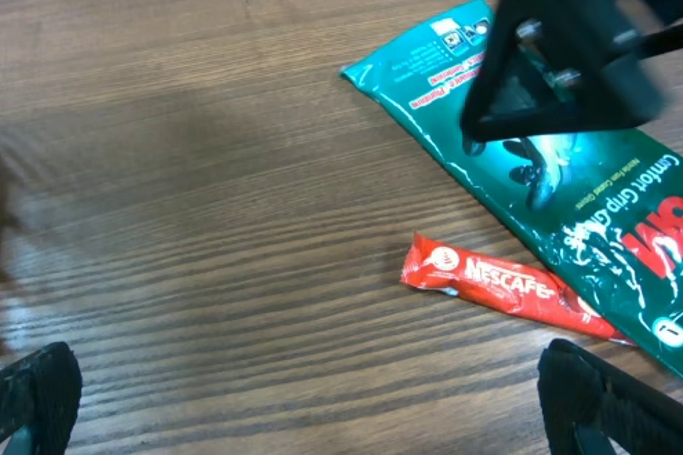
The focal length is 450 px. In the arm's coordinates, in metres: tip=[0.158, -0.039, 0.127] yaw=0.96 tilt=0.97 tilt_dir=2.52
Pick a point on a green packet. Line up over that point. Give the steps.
Green packet: pixel (631, 221)
Spot straight below the gripper: (302, 417)
Gap right in the picture ≈ 0.193 m
Gap up in the picture ≈ 0.107 m
Picture right, in the arm's axes = (cos(yaw), sin(yaw)) = (cos(0.96), sin(0.96)) = (0.574, 0.819)
Picture up, in the arm's axes = (-sin(yaw), cos(yaw)) = (-0.819, 0.574)
Move = gap right * picture right + gap up * picture up = 0.193 * (0.574, 0.819) + 0.107 * (-0.819, 0.574) = (0.023, 0.219) m
Goal = tip + move = (0.158, -0.039) + (0.023, 0.219) = (0.181, 0.180) m
Length of the move = sqrt(0.023^2 + 0.219^2) = 0.220 m
Lined up before moving (within 0.02 m)? 0.220 >= 0.02, so no
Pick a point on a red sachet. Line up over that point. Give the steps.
Red sachet: pixel (520, 290)
Spot straight below the gripper: (302, 417)
Gap right in the picture ≈ 0.118 m
Gap up in the picture ≈ 0.065 m
Picture right, in the arm's axes = (cos(yaw), sin(yaw)) = (cos(0.96), sin(0.96)) = (0.574, 0.819)
Picture up, in the arm's axes = (-sin(yaw), cos(yaw)) = (-0.819, 0.574)
Move = gap right * picture right + gap up * picture up = 0.118 * (0.574, 0.819) + 0.065 * (-0.819, 0.574) = (0.014, 0.134) m
Goal = tip + move = (0.158, -0.039) + (0.014, 0.134) = (0.172, 0.095) m
Length of the move = sqrt(0.014^2 + 0.134^2) = 0.135 m
Lined up before moving (within 0.02 m)? 0.135 >= 0.02, so no
